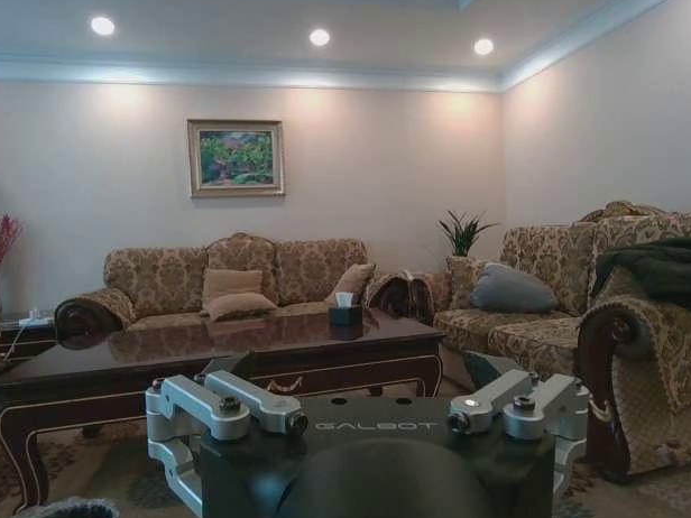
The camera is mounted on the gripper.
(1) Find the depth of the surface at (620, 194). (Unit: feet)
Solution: 10.3
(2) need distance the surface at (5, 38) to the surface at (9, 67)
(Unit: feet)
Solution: 0.8
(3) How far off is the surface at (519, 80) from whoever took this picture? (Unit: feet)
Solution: 13.4
